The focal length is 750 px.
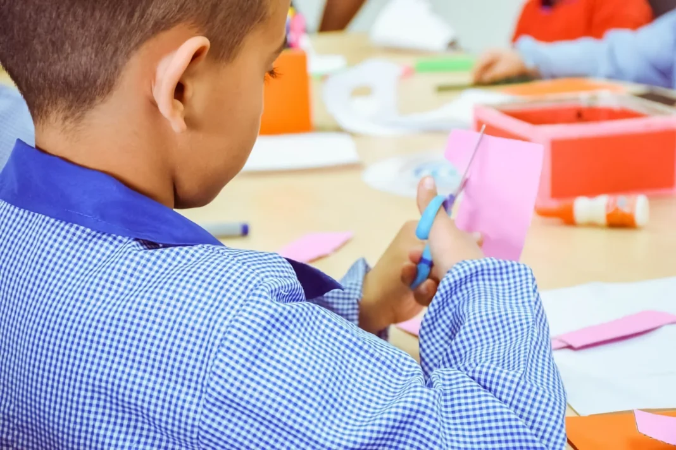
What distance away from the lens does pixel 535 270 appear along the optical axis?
74cm

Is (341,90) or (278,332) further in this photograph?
(341,90)

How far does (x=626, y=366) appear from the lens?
0.57 m

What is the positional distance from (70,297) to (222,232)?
41 cm

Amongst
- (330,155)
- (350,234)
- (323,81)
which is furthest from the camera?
(323,81)

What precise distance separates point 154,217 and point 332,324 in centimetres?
14

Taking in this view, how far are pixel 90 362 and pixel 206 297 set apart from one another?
80 mm

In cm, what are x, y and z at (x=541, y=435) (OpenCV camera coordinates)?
(13, 13, 46)

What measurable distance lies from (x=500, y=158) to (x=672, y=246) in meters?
0.25

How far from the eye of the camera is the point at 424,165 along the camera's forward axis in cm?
109

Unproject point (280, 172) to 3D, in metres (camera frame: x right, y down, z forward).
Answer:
(-0.09, -0.08, 1.13)

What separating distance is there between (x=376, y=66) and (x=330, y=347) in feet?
3.39

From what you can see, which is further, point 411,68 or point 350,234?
point 411,68

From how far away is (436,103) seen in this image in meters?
1.52

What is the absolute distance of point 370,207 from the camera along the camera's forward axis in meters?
0.95

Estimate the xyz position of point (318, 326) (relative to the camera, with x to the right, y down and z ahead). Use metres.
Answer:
(-0.01, 0.06, 0.45)

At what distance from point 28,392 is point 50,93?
7.8 inches

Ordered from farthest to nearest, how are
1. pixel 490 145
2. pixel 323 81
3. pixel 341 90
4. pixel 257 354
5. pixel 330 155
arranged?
pixel 323 81
pixel 341 90
pixel 330 155
pixel 490 145
pixel 257 354

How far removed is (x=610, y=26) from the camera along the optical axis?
6.76 ft

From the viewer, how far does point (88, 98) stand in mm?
493

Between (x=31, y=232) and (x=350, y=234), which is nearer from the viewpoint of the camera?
(x=31, y=232)

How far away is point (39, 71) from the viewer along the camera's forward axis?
0.51 m

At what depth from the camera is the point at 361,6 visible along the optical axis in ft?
11.2
